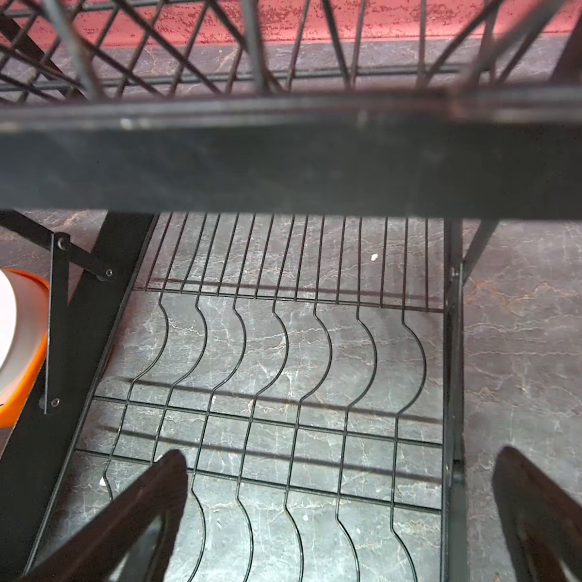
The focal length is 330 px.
(1) whats the distance gripper tips -> the dish rack seen at 165,107
In centimeters, please.
Solution: 9.3
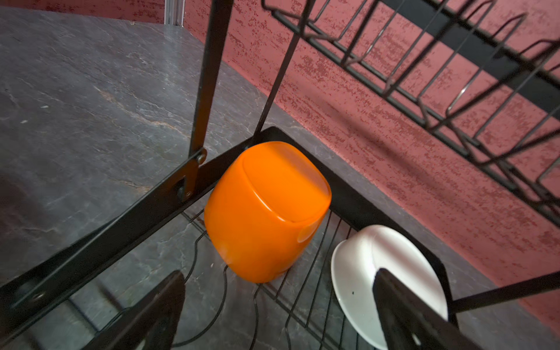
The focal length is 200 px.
(2) whats the distance gripper tips -> the orange bowl seen at 269,202
In centimeters, please.
Solution: 5.9
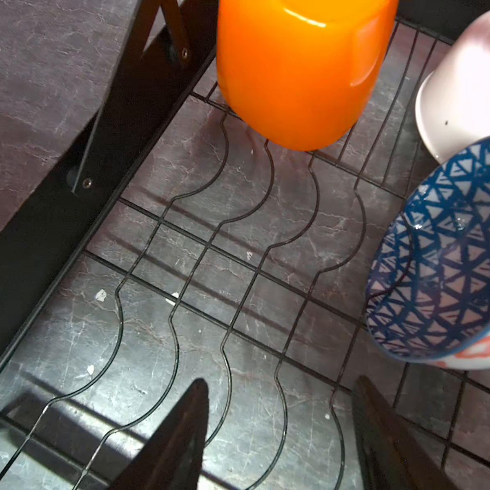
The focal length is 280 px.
(3) whats the distance gripper tips -> the plain orange rounded-square bowl seen at 299,52
In centimeters, please.
Solution: 14.3
